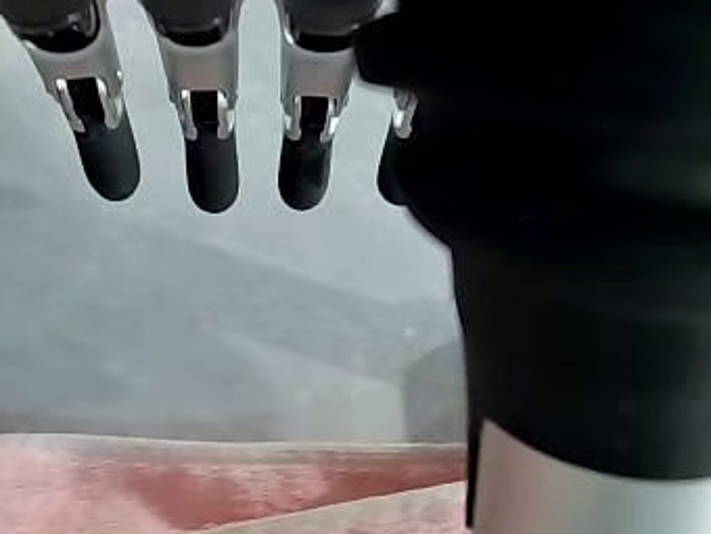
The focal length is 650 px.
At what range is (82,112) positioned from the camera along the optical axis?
16.5 cm

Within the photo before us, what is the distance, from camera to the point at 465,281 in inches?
3.07

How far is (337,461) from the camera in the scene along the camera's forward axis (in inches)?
9.29

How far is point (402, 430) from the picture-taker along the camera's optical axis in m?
0.263

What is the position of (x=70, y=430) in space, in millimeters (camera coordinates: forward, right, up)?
(244, -112, -64)

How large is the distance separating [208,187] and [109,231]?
0.299ft

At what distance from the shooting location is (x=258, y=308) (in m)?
0.265

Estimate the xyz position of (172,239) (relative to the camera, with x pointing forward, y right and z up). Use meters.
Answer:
(0.265, -0.075, 0.011)

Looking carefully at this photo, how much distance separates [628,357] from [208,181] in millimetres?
144

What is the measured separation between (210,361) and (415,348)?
0.277 feet

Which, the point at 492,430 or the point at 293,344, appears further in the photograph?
the point at 293,344

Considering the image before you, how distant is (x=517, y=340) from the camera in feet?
0.247

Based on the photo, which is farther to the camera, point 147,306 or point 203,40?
point 147,306

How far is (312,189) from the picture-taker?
0.186m

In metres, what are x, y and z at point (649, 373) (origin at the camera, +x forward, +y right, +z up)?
(0.070, 0.030, -0.011)

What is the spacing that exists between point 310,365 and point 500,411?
18.4 centimetres

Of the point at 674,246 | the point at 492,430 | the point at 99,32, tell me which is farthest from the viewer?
the point at 99,32

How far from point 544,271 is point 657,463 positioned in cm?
3.1

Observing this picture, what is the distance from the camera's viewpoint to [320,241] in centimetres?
27.4

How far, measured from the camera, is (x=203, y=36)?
142 mm

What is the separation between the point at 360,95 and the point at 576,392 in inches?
9.02

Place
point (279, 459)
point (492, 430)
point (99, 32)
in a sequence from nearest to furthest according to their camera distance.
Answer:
point (492, 430) < point (99, 32) < point (279, 459)

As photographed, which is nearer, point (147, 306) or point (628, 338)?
point (628, 338)
